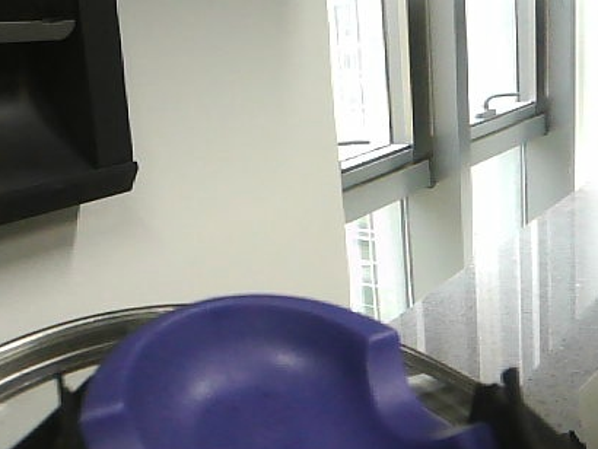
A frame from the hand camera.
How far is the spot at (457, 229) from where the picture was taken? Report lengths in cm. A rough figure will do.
188 cm
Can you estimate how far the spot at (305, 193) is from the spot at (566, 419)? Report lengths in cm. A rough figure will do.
37 cm
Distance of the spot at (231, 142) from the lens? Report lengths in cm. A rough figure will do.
74 cm
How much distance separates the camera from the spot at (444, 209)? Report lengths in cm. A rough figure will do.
188 cm
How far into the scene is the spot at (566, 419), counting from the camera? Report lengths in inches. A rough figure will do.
30 in
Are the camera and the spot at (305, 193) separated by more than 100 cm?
no
